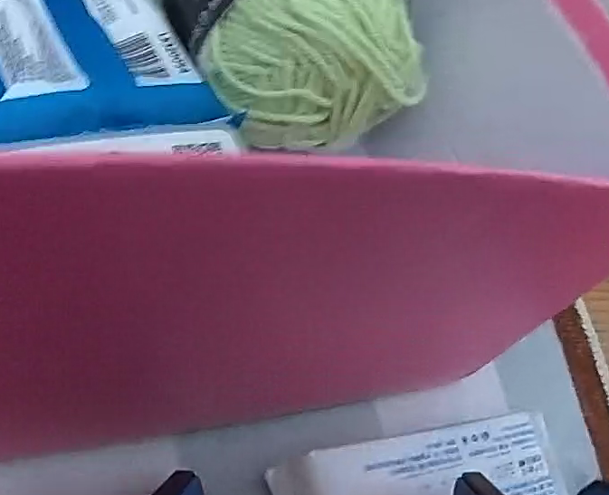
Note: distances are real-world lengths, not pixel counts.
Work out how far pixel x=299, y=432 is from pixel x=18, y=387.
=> 8.8 centimetres
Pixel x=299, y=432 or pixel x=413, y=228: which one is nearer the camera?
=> Pixel x=413, y=228
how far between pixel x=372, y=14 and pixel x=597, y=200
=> 9.2 centimetres
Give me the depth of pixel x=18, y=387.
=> 11.1 centimetres
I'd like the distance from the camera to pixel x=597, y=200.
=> 11.8 centimetres
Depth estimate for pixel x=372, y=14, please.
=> 18.2 centimetres
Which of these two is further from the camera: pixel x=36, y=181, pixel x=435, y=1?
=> Pixel x=435, y=1
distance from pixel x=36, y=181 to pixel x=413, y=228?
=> 5.9 centimetres
